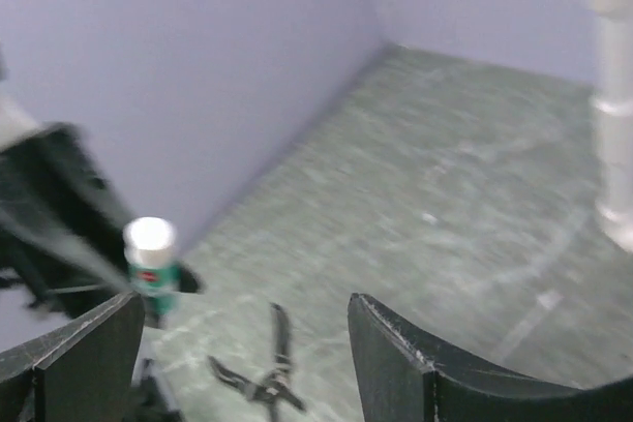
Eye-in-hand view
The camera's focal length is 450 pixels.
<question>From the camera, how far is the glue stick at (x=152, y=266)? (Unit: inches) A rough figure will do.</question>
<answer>8 in</answer>
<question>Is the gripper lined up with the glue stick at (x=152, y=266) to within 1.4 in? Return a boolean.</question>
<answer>false</answer>
